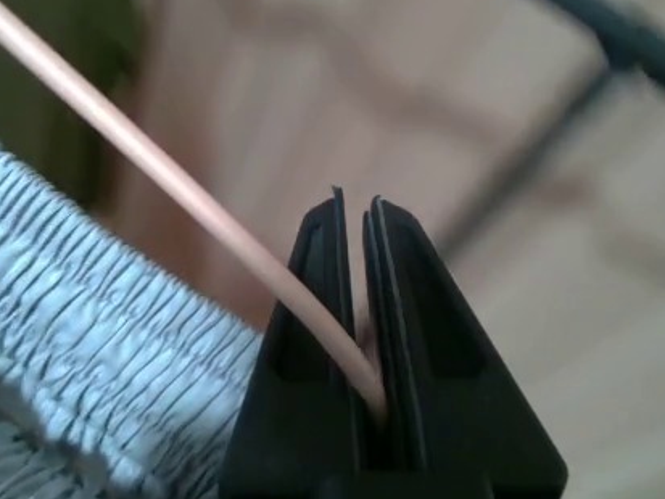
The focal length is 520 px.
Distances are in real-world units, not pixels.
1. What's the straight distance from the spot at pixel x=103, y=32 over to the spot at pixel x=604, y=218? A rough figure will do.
~673 millimetres
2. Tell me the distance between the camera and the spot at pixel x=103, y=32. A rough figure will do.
~666 millimetres
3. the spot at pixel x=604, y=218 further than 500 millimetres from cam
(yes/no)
yes
